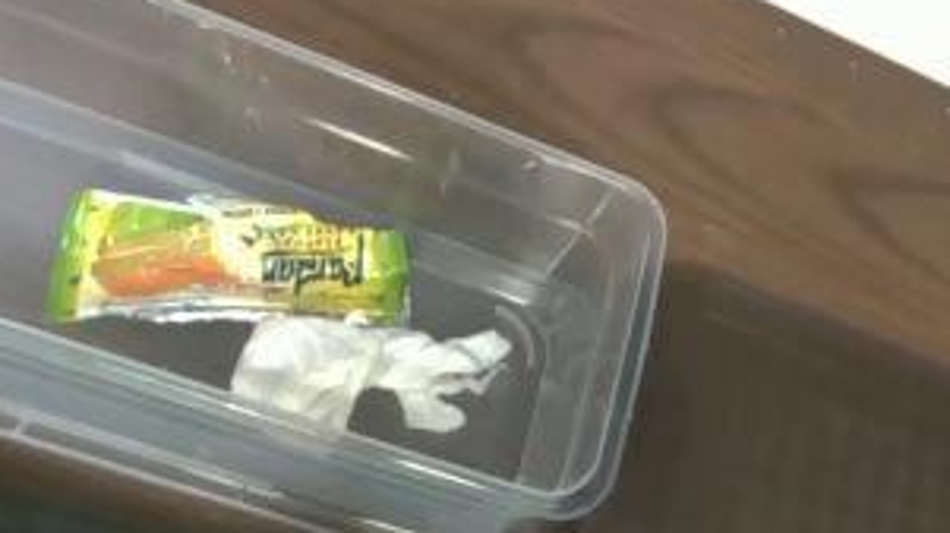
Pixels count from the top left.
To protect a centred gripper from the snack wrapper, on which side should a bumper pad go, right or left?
left

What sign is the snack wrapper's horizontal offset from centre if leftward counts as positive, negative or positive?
positive

